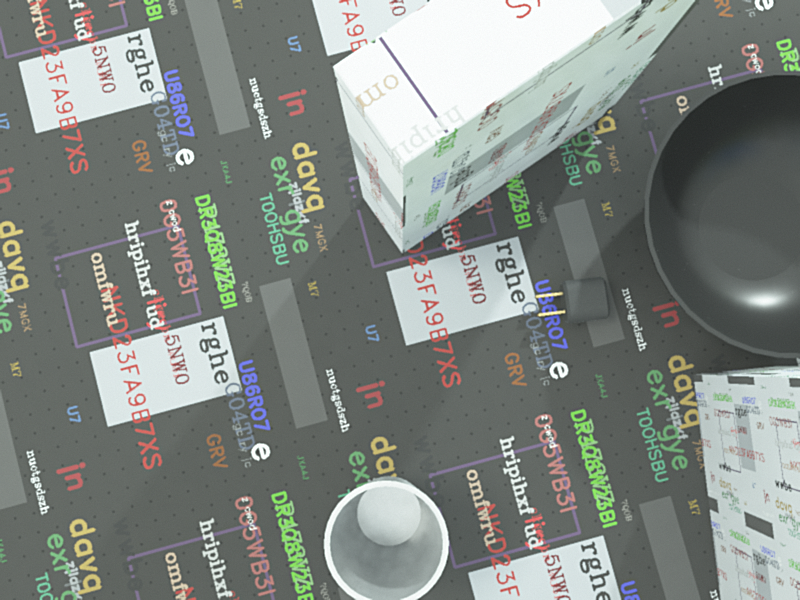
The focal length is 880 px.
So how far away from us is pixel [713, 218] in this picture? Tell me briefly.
About 62.2 centimeters from the camera.
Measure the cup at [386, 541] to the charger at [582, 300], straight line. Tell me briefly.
Best guess: 21.2 centimeters.
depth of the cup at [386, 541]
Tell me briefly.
Its depth is about 60.6 centimeters.
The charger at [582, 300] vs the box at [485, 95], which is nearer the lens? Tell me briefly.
It's the box.
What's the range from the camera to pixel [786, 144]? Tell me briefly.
It's roughly 61.5 centimeters from the lens.
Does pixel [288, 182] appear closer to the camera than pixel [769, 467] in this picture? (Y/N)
N.
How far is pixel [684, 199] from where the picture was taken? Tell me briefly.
It's 61.9 centimeters away.
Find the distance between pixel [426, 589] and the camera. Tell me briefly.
Approximately 50.2 centimeters.
